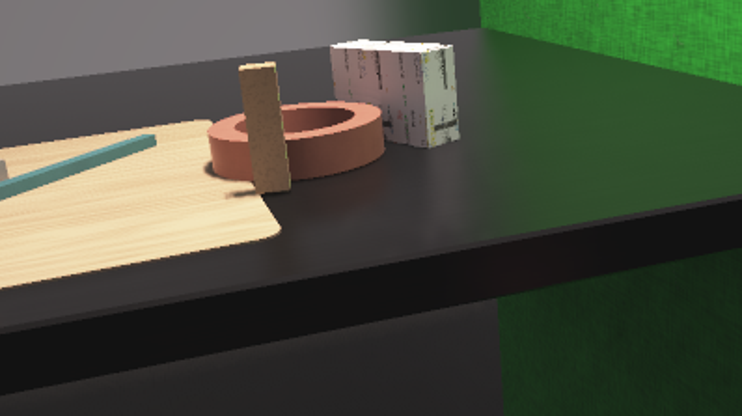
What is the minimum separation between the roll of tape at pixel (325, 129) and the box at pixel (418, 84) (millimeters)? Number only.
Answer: 5
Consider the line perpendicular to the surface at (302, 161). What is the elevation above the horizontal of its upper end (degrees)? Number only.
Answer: 0
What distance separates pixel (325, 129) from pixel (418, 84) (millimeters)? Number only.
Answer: 69
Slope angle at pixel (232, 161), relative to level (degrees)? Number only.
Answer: 90
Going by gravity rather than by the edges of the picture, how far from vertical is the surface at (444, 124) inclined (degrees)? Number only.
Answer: 0
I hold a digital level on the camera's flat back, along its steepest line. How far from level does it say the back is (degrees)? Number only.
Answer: 72
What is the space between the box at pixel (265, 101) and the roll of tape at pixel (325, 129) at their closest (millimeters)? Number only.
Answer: 10
